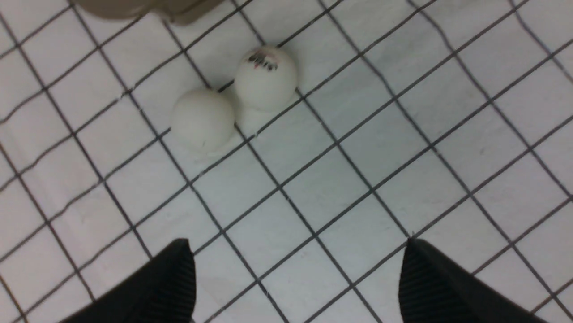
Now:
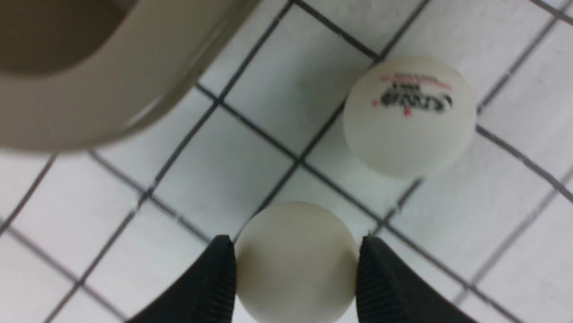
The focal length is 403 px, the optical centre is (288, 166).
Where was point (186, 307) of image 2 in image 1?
on the gripper
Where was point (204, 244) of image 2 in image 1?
[149, 126]
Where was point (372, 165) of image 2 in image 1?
[241, 95]
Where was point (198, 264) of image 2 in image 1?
on the gripper
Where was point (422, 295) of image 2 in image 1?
on the gripper
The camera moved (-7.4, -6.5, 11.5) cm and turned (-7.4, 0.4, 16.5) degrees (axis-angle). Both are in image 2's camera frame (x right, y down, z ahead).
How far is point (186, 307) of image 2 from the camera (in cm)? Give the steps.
Match in image 1: it moves with the camera, so can't triangulate
Estimated depth ~ 8.0 cm
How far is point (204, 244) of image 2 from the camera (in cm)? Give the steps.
Match in image 1: (149, 126)
Lens distortion: small
Without the rotation = (149, 126) rotated by (7.4, -0.4, -16.5) degrees = (131, 116)
Disparity in y = 116 - 244 = -128 px
Pixels from centre = 116 - 166 = -50 px
Depth = (focal length * move down - pixels from centre * move ahead) / disparity = (403 * (-6.5) - (-50) * 11.5) / (-128) = (-2619.5 - (-575)) / (-128) = -2044.5 / (-128) = 16.0 cm
